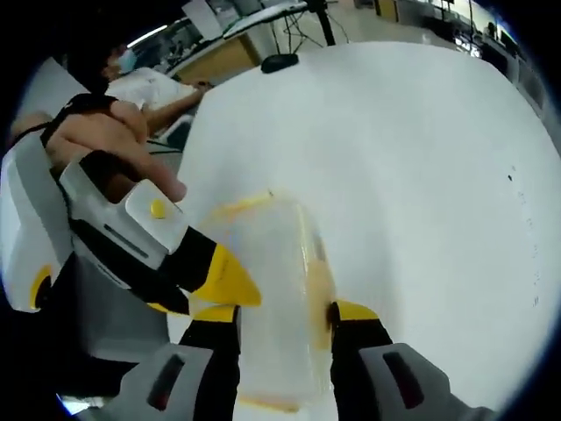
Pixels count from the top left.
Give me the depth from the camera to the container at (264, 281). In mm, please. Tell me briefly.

The depth of the container at (264, 281) is 201 mm.

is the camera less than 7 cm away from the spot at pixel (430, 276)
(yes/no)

no

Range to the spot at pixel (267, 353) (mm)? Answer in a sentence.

The camera is separated from the spot at pixel (267, 353) by 170 mm.

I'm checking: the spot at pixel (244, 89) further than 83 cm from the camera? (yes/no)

no

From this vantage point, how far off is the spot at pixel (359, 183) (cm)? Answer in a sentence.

Seen from the camera, the spot at pixel (359, 183) lies at a depth of 20.1 cm.

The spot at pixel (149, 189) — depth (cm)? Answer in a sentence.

The spot at pixel (149, 189) appears at a camera distance of 6.1 cm.

